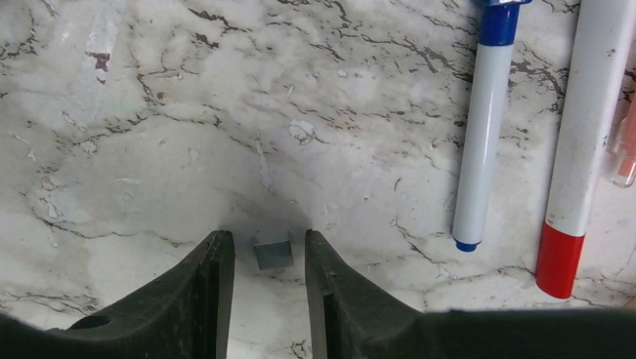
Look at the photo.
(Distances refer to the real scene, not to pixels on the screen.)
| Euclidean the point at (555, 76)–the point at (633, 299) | 112 mm |
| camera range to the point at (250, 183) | 140 mm |
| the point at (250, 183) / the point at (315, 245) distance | 33 mm |
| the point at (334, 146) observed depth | 137 mm |
